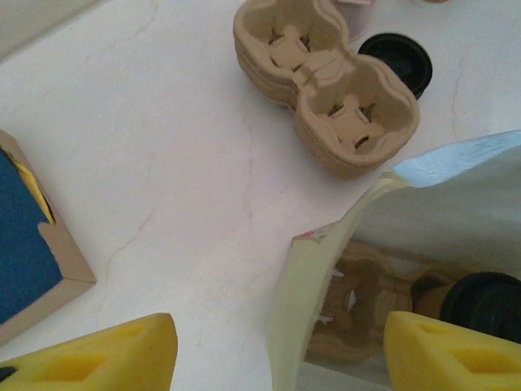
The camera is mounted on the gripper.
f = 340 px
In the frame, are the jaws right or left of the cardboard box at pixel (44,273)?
right

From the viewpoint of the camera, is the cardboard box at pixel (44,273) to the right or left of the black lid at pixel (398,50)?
left

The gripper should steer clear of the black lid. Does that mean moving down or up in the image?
down

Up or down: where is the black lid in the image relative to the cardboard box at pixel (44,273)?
up

